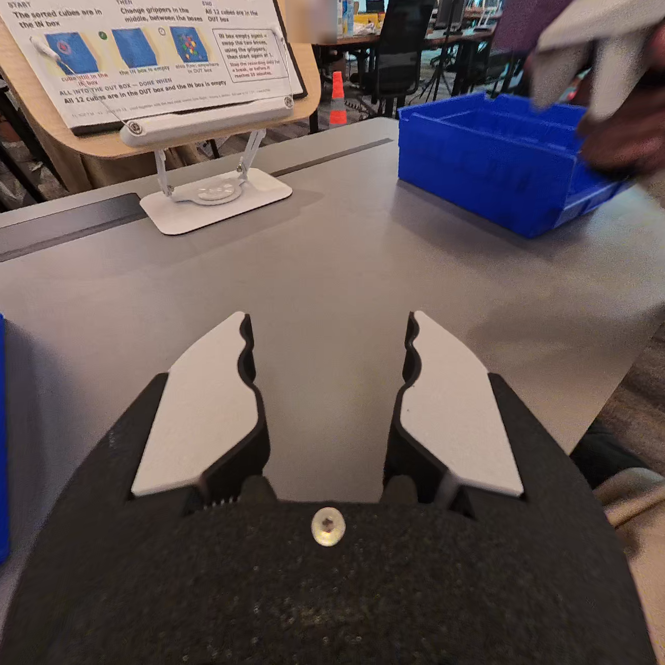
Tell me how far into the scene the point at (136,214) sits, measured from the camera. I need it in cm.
45 cm.
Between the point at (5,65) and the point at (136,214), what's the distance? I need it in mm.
209 mm.
